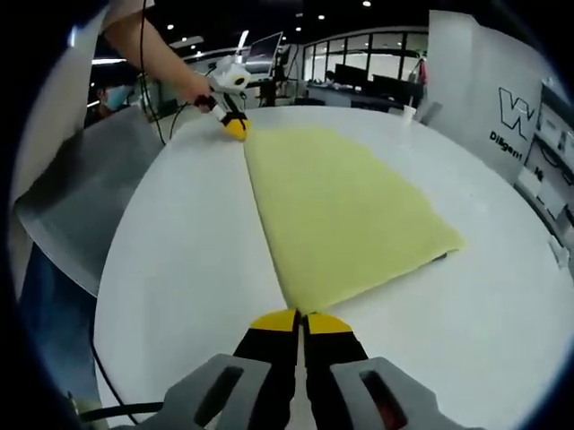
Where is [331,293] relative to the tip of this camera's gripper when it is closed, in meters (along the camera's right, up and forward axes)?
(0.013, 0.006, 0.000)

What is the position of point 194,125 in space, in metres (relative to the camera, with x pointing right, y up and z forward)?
(-0.353, 0.335, 0.514)

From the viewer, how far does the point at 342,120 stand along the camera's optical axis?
53.1 centimetres

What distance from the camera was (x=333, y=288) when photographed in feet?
0.429

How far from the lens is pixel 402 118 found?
2.546 ft

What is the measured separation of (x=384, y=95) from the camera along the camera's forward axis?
2049 millimetres

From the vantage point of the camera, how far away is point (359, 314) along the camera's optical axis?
0.398 feet

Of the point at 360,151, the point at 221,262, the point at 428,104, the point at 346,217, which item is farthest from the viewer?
the point at 428,104

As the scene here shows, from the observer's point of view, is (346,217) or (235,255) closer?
(235,255)

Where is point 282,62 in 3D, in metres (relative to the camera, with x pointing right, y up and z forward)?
(-0.240, 2.604, 2.221)

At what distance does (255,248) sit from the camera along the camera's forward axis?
0.163 meters

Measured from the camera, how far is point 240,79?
0.302 meters

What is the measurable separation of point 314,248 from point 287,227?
0.036m

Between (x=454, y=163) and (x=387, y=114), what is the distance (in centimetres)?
58.1

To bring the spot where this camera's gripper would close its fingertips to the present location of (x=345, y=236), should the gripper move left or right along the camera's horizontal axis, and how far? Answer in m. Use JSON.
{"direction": "right", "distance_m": 0.032}

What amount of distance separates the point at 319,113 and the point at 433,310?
0.667 metres

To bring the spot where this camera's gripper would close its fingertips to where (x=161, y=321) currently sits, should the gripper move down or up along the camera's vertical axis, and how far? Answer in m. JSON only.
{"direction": "down", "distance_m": 0.020}

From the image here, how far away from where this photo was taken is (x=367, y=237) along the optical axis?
0.544 ft

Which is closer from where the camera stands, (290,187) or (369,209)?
(369,209)

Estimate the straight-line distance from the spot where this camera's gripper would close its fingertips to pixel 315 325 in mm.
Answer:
41

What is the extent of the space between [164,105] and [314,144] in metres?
6.727

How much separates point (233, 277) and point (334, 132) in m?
0.400

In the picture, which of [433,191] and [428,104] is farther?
[428,104]

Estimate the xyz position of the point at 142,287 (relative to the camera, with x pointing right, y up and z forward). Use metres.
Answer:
(-0.142, -0.058, 0.123)

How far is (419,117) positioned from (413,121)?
1.723 meters

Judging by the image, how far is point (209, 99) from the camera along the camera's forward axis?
0.321 m

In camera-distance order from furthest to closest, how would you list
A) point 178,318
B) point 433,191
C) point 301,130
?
point 301,130 → point 433,191 → point 178,318
